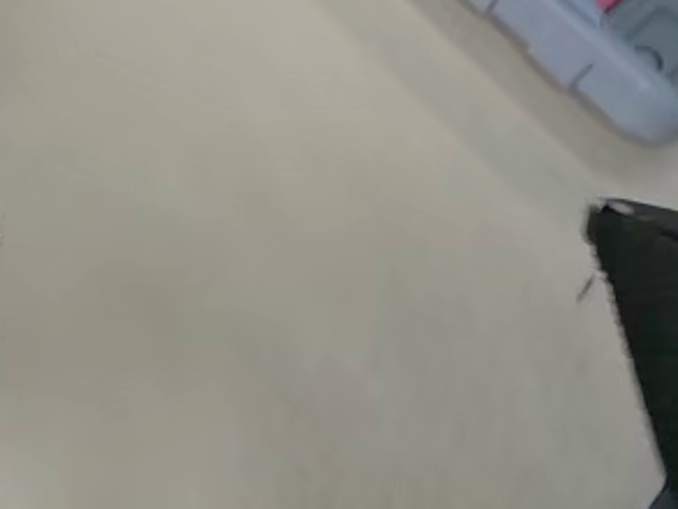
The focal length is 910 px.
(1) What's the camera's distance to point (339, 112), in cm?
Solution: Roughly 19.5 centimeters from the viewpoint.
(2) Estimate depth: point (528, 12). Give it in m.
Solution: About 0.200 meters.
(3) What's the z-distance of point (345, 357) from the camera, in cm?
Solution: It's 17.6 centimeters away.
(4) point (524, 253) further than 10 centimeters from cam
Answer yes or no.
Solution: Yes
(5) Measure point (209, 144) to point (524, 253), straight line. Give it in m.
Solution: I get 0.069 meters.
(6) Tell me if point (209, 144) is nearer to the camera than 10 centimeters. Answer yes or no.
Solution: No
